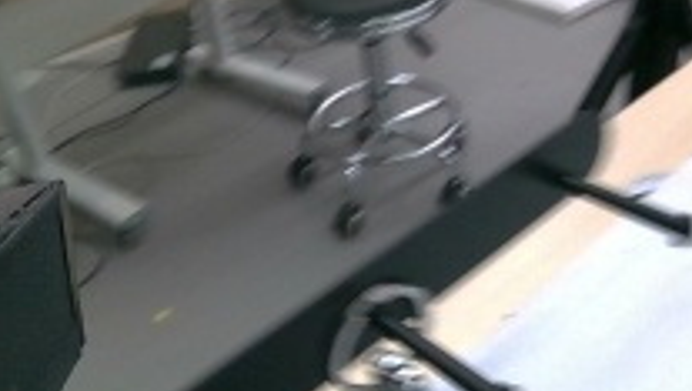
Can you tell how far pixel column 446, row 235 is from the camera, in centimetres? 17.7 cm
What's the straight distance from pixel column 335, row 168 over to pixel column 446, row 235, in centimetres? 148.8 cm
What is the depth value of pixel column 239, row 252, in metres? 1.490 m
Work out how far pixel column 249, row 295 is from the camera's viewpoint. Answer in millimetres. 1391 mm
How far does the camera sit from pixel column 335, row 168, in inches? 65.4 in
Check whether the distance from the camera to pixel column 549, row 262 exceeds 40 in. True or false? false
